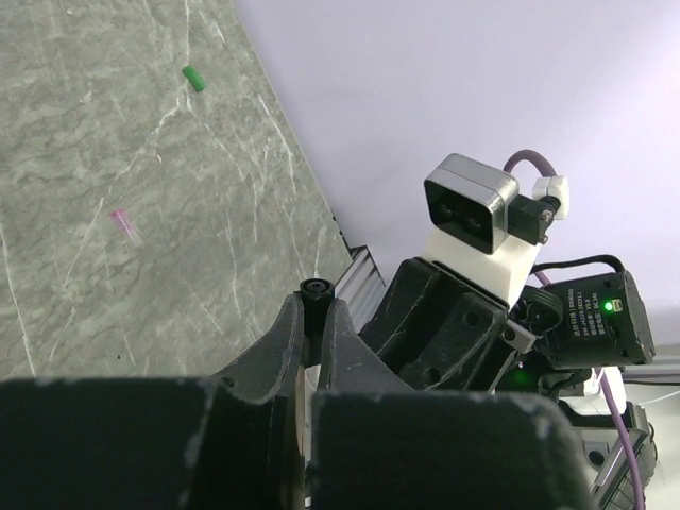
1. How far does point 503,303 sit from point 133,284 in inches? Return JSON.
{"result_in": 13.2}
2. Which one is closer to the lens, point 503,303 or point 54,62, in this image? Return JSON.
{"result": "point 503,303"}
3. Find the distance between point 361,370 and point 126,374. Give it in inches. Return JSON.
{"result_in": 14.2}
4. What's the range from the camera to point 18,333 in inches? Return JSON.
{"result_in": 12.4}
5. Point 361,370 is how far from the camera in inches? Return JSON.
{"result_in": 3.3}
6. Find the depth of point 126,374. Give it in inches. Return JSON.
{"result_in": 14.8}
